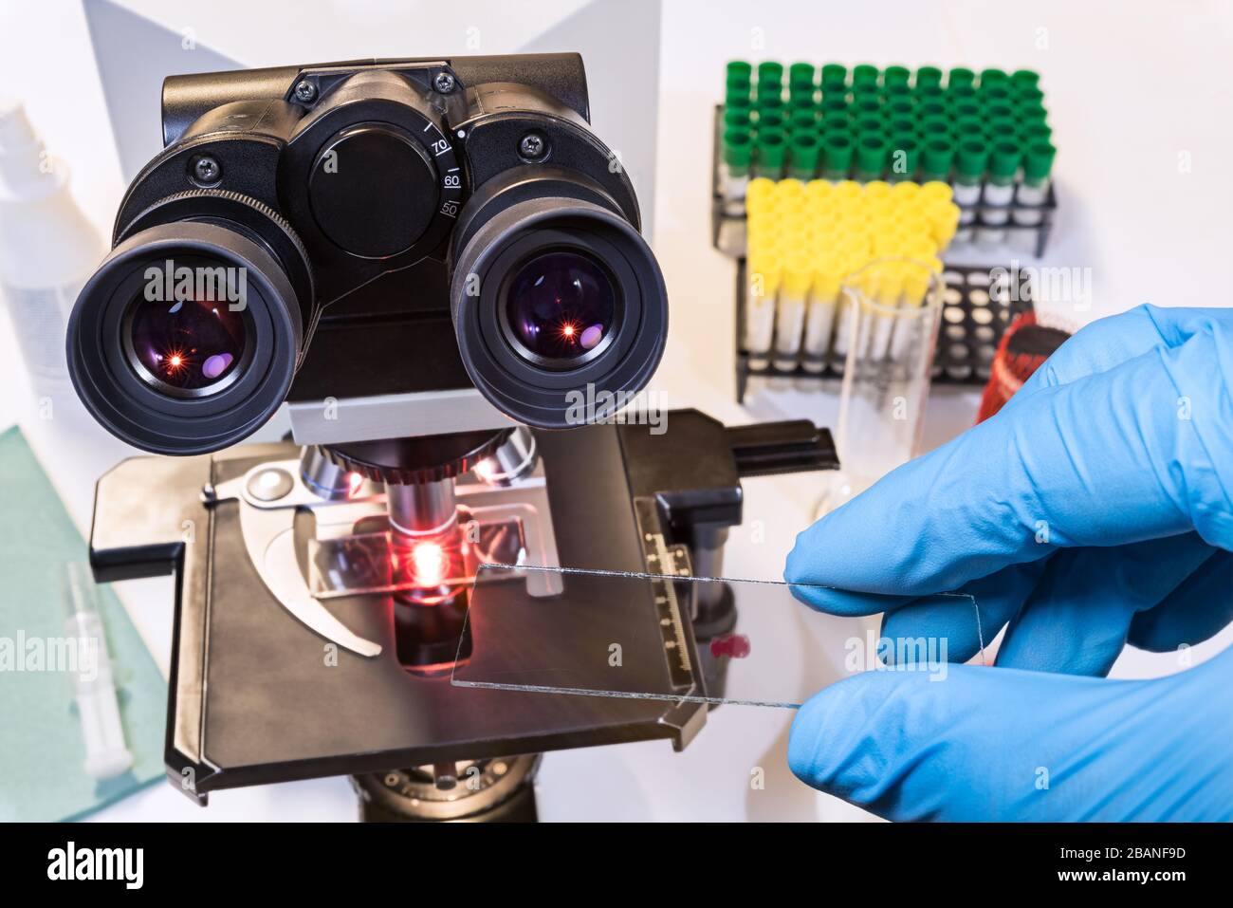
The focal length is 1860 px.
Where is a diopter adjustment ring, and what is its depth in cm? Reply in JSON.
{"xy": [242, 218], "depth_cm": 35.0}
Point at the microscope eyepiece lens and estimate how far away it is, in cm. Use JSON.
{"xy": [185, 344], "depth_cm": 35.6}
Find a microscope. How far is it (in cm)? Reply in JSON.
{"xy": [401, 431], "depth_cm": 38.6}
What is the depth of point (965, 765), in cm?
36.7
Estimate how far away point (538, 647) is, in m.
0.403
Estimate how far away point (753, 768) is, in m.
0.469
